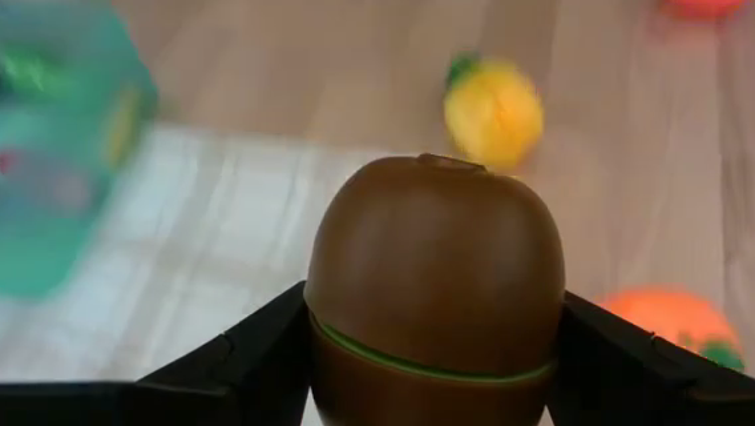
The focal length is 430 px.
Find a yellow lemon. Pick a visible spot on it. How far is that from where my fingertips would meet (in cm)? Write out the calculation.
Where the fingertips would meet: pixel (410, 303), depth ≈ 11.0 cm
Yellow lemon: pixel (492, 103), depth ≈ 21.2 cm
Forward = object depth - fingertip depth = 21.2 - 11.0 = 10.2 cm
Right of the fingertips ≈ 5.0 cm
Down from the fingertips ≈ -8.1 cm
Total distance = √(forward² + right² + down²) = √(10.2² + 5.0² + (-8.1)²) = 14.0 cm
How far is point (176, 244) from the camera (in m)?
0.24
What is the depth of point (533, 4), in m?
0.29
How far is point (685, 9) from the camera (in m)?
0.27
